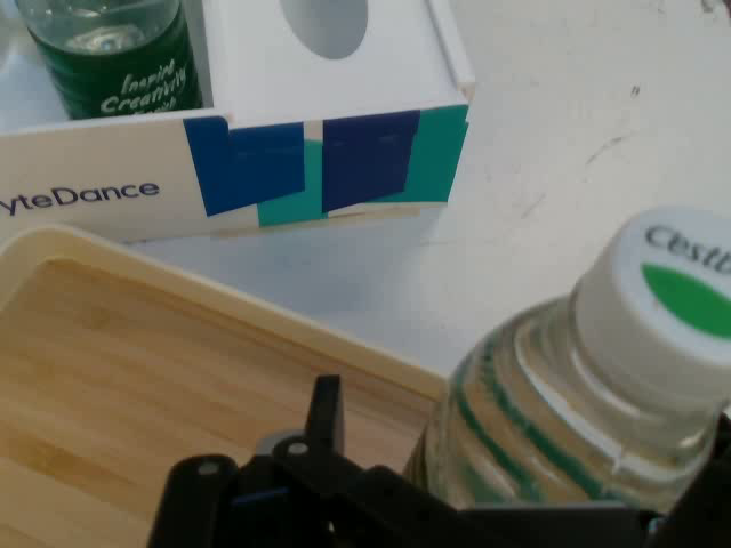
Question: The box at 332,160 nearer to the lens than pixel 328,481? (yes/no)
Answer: No

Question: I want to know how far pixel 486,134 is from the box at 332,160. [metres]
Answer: The distance is about 0.112 m.

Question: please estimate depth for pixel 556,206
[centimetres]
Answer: I'd say 35.5 cm.

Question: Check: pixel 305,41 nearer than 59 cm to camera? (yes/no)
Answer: Yes

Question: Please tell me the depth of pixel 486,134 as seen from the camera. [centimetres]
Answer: About 37.8 cm.

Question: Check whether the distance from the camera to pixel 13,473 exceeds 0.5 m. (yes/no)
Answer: No

